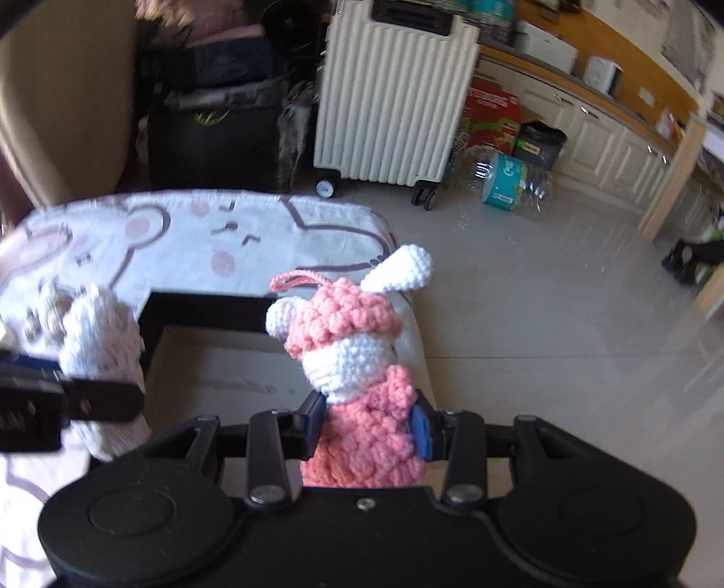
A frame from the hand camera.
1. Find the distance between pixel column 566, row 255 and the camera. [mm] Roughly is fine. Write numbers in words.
eight hundred seventy-one millimetres
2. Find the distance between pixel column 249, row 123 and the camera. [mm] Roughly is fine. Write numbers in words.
six hundred forty-one millimetres
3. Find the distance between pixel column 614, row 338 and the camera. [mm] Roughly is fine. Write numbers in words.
six hundred seventy millimetres
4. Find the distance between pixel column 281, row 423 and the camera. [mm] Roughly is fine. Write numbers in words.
ninety-six millimetres
